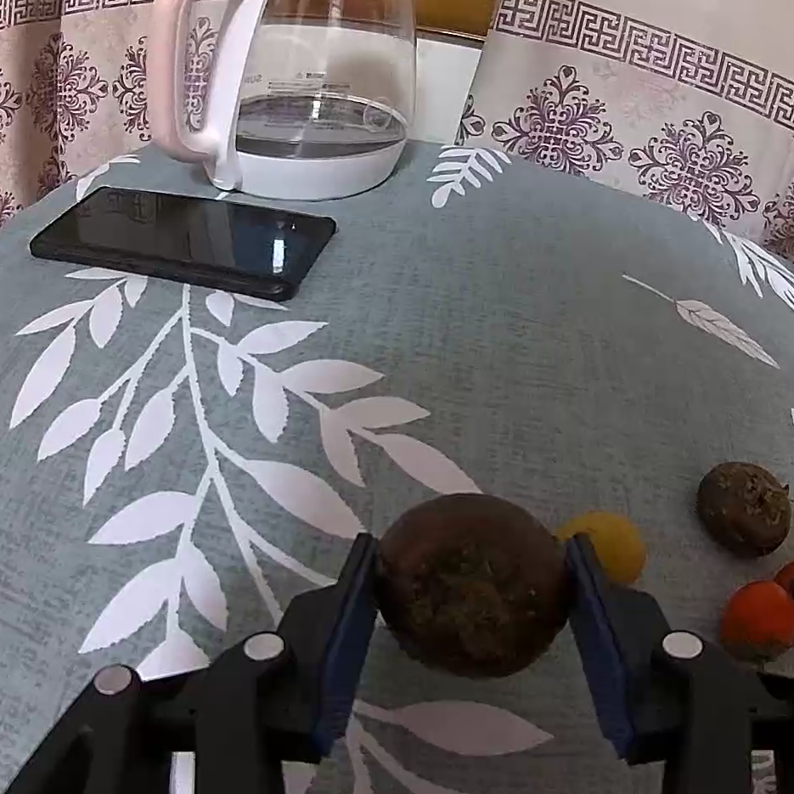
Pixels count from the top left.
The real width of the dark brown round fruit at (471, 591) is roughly 1.6 inches.
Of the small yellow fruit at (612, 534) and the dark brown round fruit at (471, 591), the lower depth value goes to the dark brown round fruit.
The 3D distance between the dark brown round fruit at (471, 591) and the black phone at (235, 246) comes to 8.3 inches.
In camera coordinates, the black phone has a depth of 9.1 inches.
